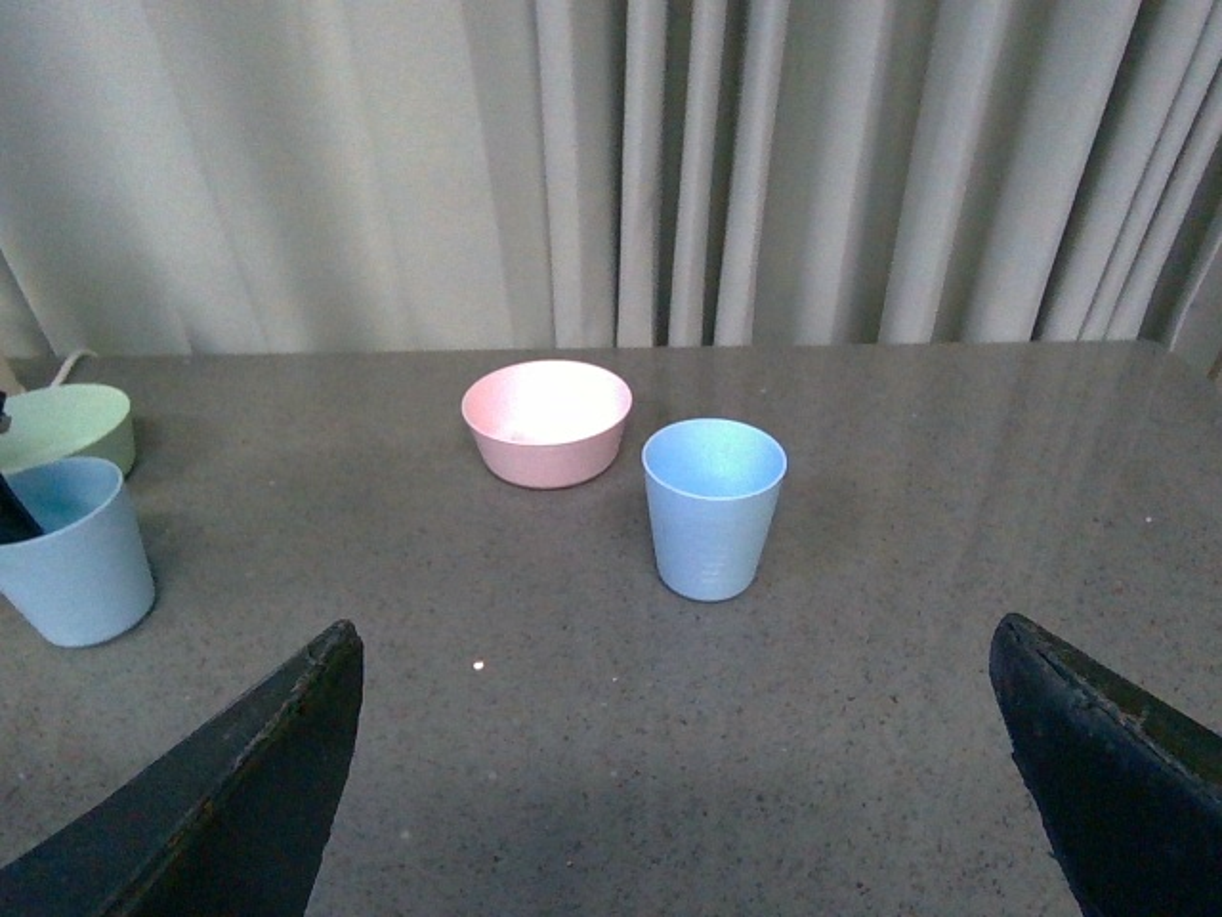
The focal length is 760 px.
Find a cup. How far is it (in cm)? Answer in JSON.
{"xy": [715, 469], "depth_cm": 44.6}
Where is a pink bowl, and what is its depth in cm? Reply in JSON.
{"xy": [545, 419], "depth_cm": 59.4}
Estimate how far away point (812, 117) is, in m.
0.612
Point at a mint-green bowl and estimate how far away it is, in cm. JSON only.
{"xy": [83, 419], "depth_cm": 56.9}
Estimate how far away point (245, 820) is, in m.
0.072
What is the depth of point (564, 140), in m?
0.595
